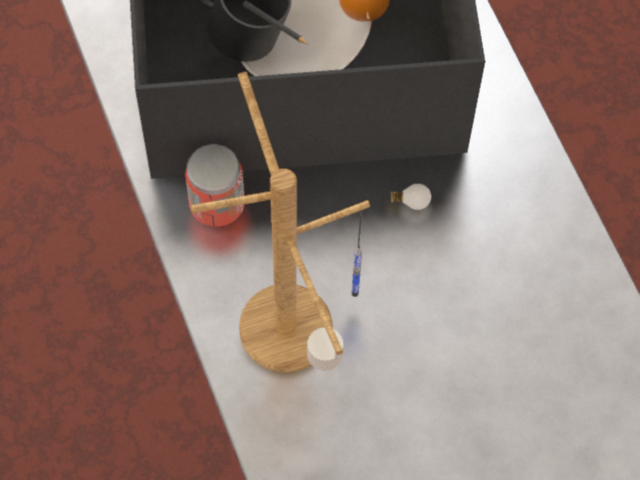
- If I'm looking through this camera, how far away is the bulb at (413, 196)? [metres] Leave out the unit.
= 2.01
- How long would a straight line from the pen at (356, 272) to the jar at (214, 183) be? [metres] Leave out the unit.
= 0.20
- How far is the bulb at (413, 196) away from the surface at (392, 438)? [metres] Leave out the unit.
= 0.30
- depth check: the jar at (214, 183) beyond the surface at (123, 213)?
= no
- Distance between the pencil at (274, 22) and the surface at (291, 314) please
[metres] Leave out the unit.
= 0.36
